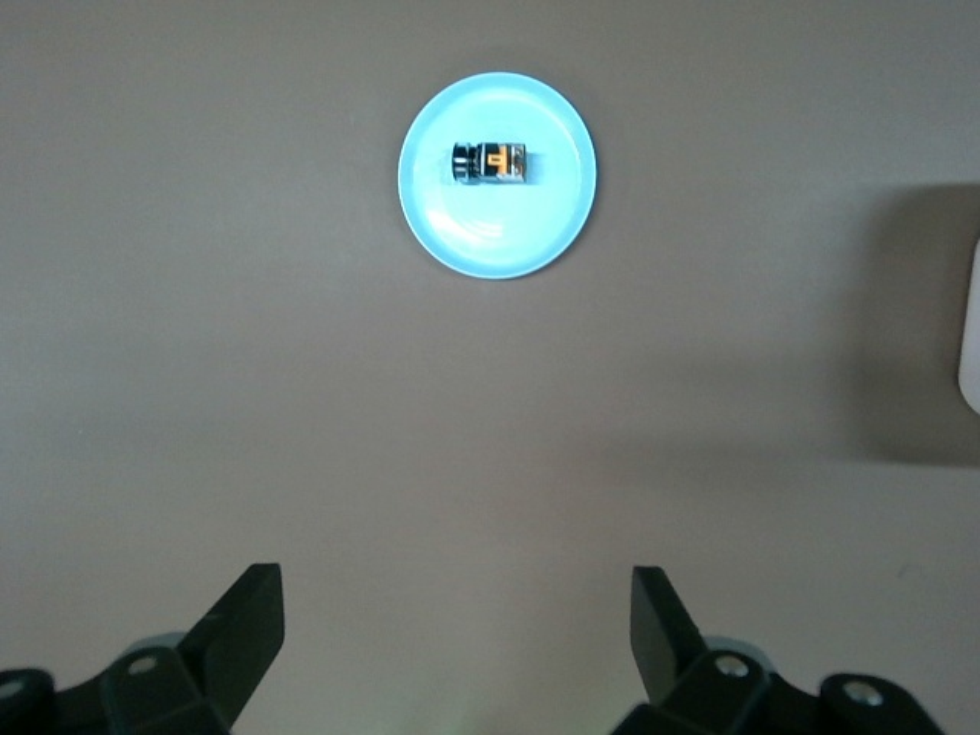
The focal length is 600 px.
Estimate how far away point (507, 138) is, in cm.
55.4
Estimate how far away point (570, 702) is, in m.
0.643
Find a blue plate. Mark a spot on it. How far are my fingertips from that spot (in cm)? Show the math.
Where the fingertips would meet: pixel (457, 598), depth ≈ 16.4 cm
Blue plate: pixel (492, 230), depth ≈ 57.1 cm
Ahead = object depth - fingertip depth = 57.1 - 16.4 = 40.7 cm
Right of the fingertips ≈ 0.8 cm
Down from the fingertips ≈ -20.0 cm
Total distance = √(ahead² + right² + down²) = √(40.7² + 0.8² + (-20.0)²) = 45.4 cm
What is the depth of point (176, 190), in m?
0.608
